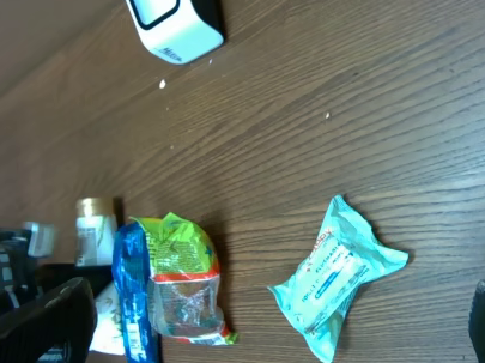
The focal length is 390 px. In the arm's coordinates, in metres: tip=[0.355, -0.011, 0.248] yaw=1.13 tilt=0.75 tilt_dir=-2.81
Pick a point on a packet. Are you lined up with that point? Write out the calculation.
Packet: pixel (183, 284)
Going straight down, the gripper lands at: (455, 223)
Error right in the image ≈ -0.267 m
Error up in the image ≈ -0.077 m
Image right, in the arm's axes = (cos(yaw), sin(yaw)) = (cos(1.13), sin(1.13)) = (0.427, 0.904)
Image up, in the arm's axes = (-sin(yaw), cos(yaw)) = (-0.904, 0.427)
Move = error right × image right + error up × image up = -0.267 × (0.427, 0.904) + (-0.077) × (-0.904, 0.427) = (-0.044, -0.274) m
New position = tip + move = (0.355, -0.011) + (-0.044, -0.274) = (0.311, -0.285) m
Length of the move = √((-0.044)² + (-0.274)²) = 0.278 m
Lined up (within 0.02 m)? 0.278 ≥ 0.02, so no
